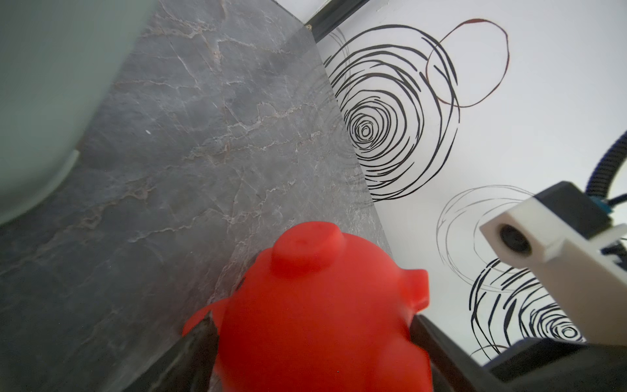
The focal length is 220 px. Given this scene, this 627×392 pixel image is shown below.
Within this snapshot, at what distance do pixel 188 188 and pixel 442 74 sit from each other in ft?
1.448

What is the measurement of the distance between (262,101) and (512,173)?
1.394ft

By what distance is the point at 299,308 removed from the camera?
79 millimetres

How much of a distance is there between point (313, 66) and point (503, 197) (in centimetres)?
39.3

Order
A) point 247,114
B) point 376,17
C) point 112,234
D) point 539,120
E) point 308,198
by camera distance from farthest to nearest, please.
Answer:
point 376,17 > point 539,120 > point 308,198 > point 247,114 > point 112,234

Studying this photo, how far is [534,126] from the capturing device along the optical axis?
0.347m

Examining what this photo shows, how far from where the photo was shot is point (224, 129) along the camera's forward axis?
17.2 centimetres

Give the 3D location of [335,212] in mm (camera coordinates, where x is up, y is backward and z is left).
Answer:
(-18, -290, -32)

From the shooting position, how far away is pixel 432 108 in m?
0.404

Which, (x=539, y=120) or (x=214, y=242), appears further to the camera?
(x=539, y=120)

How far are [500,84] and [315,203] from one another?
36.3 centimetres

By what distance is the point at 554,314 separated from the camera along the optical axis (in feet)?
1.304

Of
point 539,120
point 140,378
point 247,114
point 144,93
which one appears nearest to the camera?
point 140,378

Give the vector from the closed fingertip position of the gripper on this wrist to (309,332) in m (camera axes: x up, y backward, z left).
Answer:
(0.008, 0.021, 0.001)

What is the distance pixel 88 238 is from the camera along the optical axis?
0.094 m

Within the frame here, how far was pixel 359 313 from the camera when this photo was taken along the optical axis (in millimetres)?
78

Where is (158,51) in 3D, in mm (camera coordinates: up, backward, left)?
(91, -144, 100)

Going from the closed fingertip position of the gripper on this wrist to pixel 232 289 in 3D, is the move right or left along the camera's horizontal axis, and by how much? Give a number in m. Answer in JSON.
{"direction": "left", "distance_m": 0.051}

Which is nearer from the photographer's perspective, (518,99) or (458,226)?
(518,99)

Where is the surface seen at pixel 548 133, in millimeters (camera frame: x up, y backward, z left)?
(95, -342, -370)

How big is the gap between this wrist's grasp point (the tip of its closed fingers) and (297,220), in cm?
12.8

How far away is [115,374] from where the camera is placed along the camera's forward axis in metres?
0.089

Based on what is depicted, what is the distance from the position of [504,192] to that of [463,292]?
0.208m

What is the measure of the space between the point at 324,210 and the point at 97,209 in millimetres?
205

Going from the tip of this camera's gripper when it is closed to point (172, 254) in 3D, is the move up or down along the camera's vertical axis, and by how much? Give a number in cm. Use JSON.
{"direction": "up", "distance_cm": 2.2}

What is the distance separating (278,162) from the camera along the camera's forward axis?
21.8 cm
